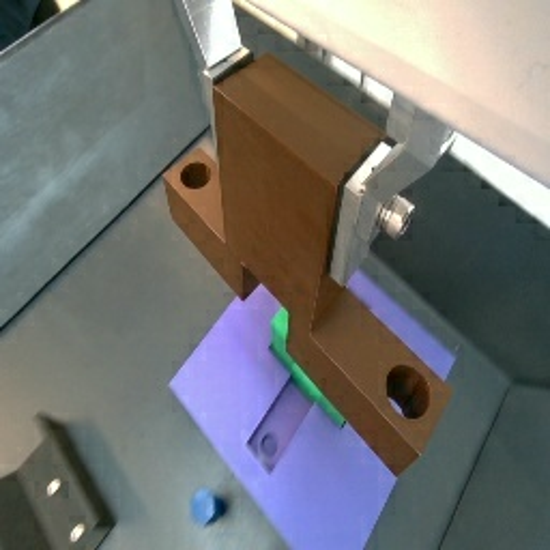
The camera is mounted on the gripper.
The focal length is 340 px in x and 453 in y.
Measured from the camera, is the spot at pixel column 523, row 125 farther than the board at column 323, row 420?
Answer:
nope
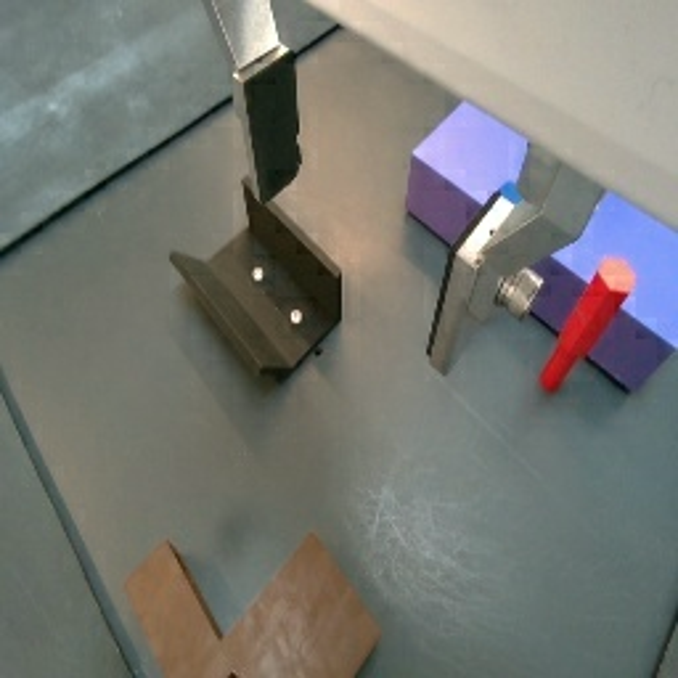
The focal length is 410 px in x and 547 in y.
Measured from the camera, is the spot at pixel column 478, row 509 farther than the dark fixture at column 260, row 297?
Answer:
nope
